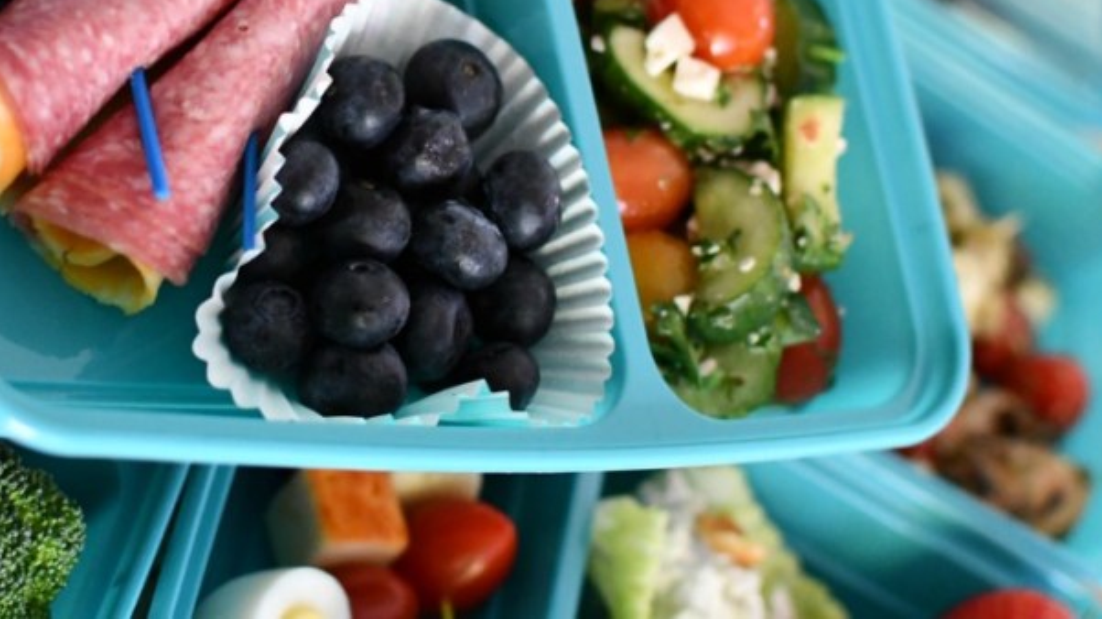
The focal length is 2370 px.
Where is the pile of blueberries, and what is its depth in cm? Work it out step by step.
Location: (399, 242)
Endpoints: (343, 411), (467, 43)
Span in the image = √((467 − 343)² + (411 − 43)²) = 388 px
Real span ≈ 7.8 cm
Distance from the camera = focal length × real span ÷ span in the image = 2370 × 7.8 ÷ 388 = 47.6 cm
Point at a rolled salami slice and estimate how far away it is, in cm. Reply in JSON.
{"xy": [218, 99], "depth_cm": 47.4}
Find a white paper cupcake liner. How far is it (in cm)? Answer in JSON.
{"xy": [559, 257], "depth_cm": 49.7}
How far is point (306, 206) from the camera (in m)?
0.467
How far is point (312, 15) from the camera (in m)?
0.493
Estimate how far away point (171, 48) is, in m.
0.487
